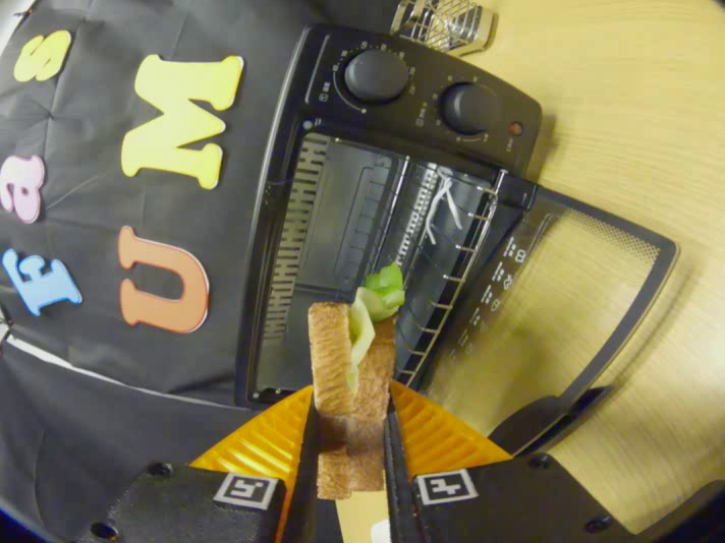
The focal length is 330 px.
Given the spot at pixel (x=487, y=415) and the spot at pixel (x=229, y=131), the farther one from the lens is the spot at pixel (x=229, y=131).
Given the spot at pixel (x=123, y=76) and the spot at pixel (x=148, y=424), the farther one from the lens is the spot at pixel (x=148, y=424).
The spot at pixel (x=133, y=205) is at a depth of 73.1 cm.
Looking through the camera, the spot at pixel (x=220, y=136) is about 66.3 cm away.
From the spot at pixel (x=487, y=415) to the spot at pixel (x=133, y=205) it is 93.2 cm.
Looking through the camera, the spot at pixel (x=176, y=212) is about 73.8 cm away.
